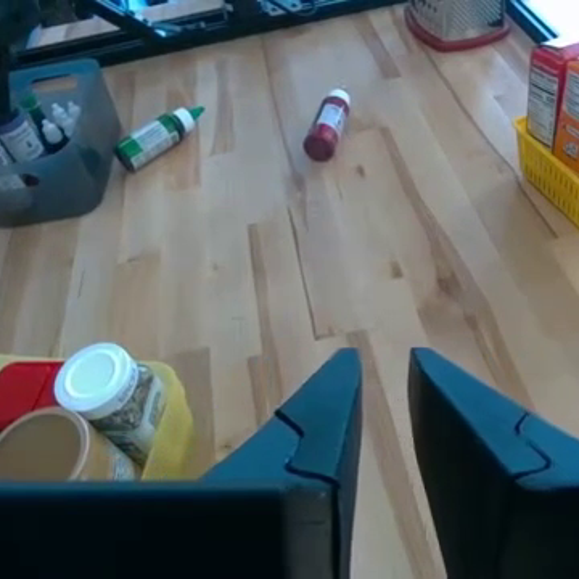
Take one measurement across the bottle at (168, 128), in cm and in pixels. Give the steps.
Real span ≈ 11.9 cm
Edges: (120, 160), (201, 107)
Span in pixels = sqrt((201 - 120)^2 + (160 - 107)^2) = 97 px
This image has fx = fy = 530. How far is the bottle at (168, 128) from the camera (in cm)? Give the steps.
Depth = focal length * real span / span in pixels = 530 * 11.9 / 97 = 65.0 cm
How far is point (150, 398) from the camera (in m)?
0.326
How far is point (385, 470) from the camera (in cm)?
35.8
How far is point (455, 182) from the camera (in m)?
0.530
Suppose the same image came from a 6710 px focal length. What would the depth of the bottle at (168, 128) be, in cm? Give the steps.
Depth = focal length * real span / span in pixels = 6710 * 11.9 / 97 = 823.2 cm
